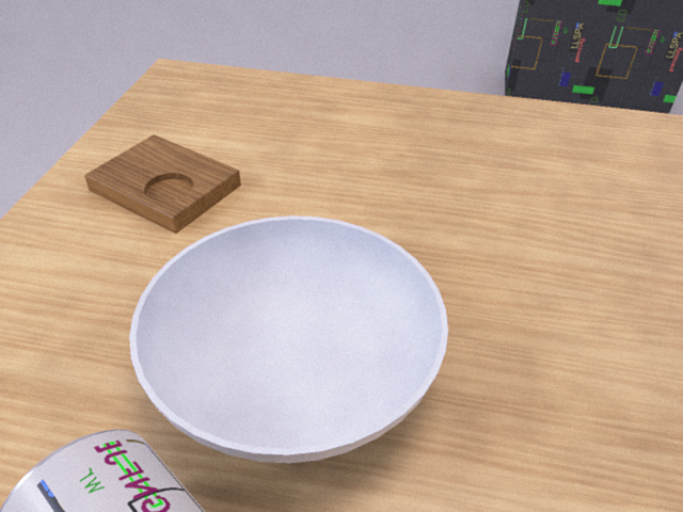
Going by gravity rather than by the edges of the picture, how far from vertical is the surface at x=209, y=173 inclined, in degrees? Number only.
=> 90
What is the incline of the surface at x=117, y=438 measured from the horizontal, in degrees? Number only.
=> 42
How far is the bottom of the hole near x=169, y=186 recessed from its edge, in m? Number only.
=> 0.006
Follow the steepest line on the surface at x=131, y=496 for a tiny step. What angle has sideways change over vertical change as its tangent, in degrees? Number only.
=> 68
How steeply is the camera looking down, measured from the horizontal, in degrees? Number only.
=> 42
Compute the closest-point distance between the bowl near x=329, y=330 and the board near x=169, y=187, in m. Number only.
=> 0.068
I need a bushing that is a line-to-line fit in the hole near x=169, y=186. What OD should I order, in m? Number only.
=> 0.035
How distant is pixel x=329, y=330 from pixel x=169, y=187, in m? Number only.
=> 0.181
